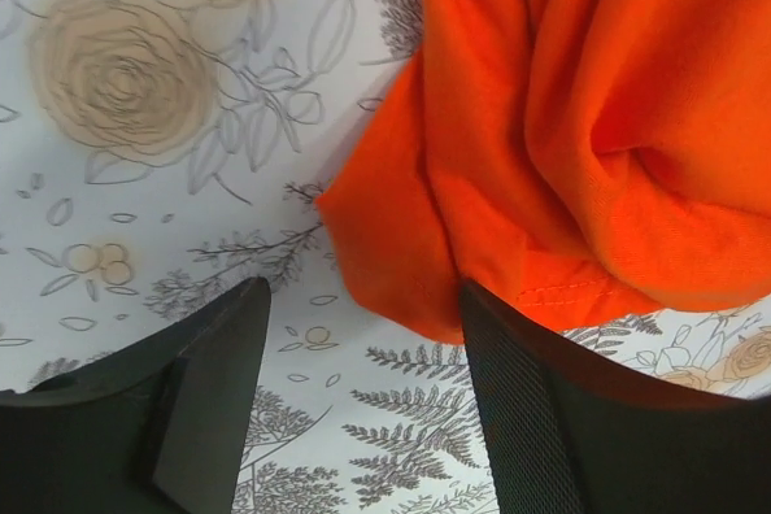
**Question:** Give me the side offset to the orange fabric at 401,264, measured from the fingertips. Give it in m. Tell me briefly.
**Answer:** Maybe 0.01 m right.

